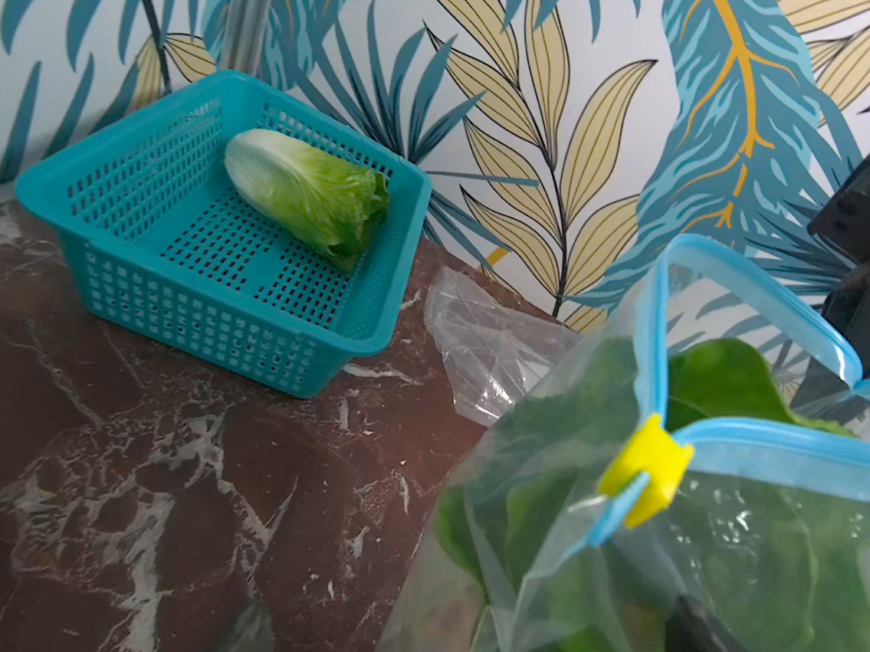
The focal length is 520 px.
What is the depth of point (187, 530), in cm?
34.0
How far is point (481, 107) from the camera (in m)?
0.701
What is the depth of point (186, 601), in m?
0.312
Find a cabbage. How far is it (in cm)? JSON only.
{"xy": [304, 188], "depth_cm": 55.1}
